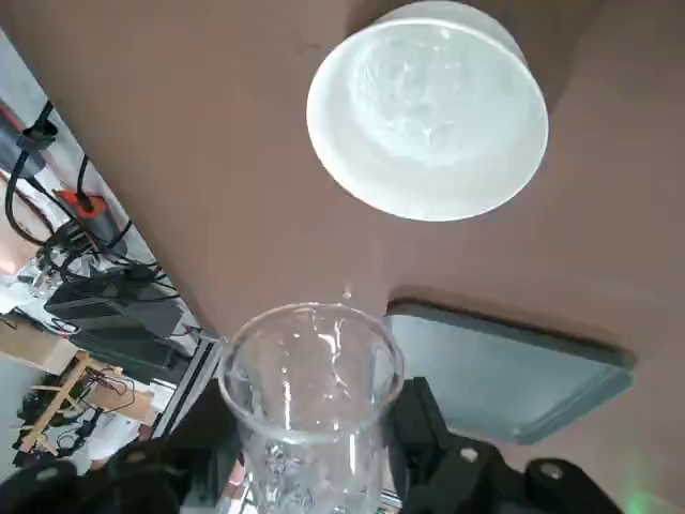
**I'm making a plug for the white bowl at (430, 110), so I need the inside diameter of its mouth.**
11.2 centimetres

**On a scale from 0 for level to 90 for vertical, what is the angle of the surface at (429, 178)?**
42 deg

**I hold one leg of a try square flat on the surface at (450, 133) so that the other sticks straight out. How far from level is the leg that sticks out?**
75 deg

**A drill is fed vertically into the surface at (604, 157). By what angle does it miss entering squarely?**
0 deg

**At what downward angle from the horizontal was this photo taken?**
33 deg

